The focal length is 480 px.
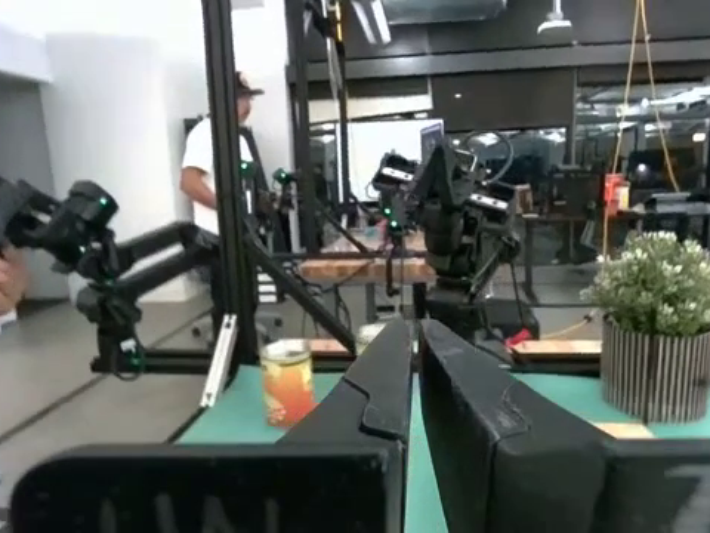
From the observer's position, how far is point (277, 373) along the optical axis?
615 mm

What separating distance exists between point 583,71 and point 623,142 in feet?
2.29

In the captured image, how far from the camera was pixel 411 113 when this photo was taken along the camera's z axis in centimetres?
423.9

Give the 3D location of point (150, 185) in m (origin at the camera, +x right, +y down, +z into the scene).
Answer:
(-1.723, -0.682, 4.160)

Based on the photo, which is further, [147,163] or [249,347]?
[147,163]

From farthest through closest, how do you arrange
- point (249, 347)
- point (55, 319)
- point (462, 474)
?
point (55, 319)
point (249, 347)
point (462, 474)

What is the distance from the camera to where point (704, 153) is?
397.0cm

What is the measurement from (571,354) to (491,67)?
386.5cm

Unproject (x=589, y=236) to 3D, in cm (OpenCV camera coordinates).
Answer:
(194.1, -25.1, 390.0)

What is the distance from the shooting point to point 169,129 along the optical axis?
403.1 cm

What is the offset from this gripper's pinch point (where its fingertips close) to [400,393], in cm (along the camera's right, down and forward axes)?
(-0.9, 0.1, -3.7)

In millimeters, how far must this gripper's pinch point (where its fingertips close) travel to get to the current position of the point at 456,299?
644

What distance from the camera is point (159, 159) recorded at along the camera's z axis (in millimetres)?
4106

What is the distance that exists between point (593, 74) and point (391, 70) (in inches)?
67.50

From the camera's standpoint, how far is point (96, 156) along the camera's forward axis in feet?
13.62

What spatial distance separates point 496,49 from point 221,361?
4.07 m

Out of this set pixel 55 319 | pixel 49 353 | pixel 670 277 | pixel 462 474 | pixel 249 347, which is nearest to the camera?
pixel 462 474

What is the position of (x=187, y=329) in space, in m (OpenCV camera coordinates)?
(-1.292, 0.485, 3.811)

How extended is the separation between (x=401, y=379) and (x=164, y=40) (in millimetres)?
4538

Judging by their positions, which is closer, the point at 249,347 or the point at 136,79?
the point at 249,347

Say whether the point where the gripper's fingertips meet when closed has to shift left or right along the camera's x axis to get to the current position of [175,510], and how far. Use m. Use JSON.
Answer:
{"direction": "left", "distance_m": 0.029}

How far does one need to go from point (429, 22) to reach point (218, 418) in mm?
4162

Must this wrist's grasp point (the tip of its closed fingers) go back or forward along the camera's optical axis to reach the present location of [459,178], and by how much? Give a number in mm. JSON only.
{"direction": "forward", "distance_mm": 500}

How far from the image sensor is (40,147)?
13.642 feet

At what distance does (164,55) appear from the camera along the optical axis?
395.5 cm

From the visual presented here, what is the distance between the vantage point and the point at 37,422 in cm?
270.9

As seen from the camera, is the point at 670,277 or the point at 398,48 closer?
the point at 670,277
